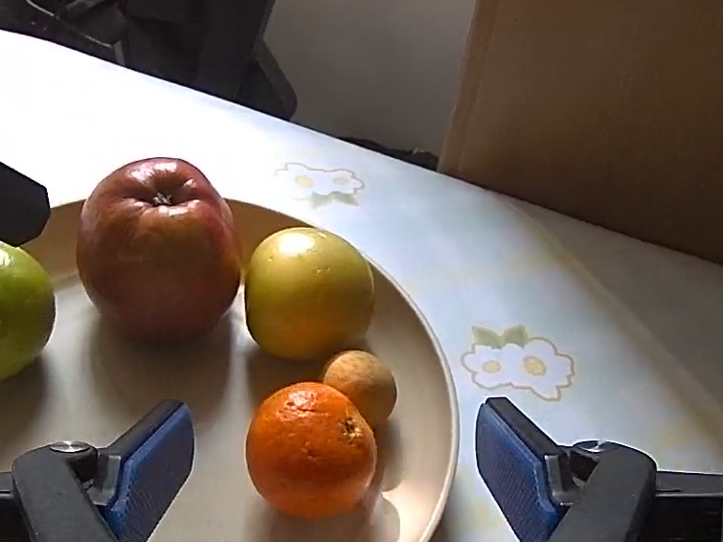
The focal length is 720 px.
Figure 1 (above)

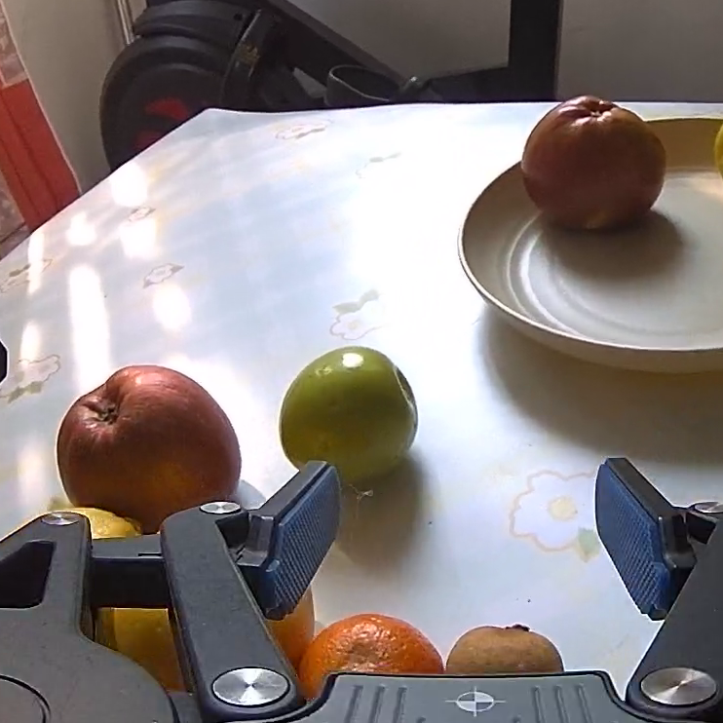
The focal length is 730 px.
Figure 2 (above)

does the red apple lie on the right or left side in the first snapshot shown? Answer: left
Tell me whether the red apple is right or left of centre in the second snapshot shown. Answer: right
